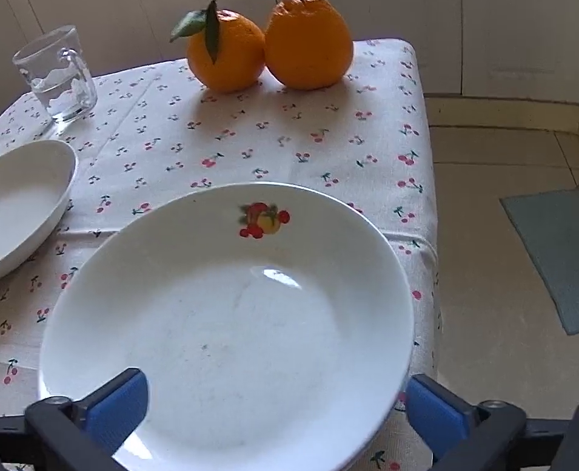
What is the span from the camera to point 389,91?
0.374 meters

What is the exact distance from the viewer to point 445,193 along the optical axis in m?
1.039

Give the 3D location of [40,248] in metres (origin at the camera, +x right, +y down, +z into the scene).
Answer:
(-0.194, 0.007, 0.314)

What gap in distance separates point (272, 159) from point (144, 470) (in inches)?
9.33

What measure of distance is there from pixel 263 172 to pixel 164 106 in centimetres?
17.3

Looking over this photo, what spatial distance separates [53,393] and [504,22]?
1.185 m

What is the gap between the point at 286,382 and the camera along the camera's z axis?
195mm

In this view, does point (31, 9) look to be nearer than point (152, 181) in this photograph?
No

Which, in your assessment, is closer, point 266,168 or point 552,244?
point 266,168

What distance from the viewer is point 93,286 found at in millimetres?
230

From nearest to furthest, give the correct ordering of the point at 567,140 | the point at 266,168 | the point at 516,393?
the point at 266,168
the point at 516,393
the point at 567,140

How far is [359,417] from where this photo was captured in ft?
0.478

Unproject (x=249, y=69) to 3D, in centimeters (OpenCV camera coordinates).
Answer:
(-3.6, -15.4, 39.8)

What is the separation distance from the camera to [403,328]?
0.156 m

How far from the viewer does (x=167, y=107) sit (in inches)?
16.91

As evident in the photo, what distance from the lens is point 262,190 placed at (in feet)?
0.817

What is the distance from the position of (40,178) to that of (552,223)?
3.261 ft

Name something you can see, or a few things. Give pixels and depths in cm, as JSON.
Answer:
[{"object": "fruit motif", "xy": [256, 224], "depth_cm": 25.0}]
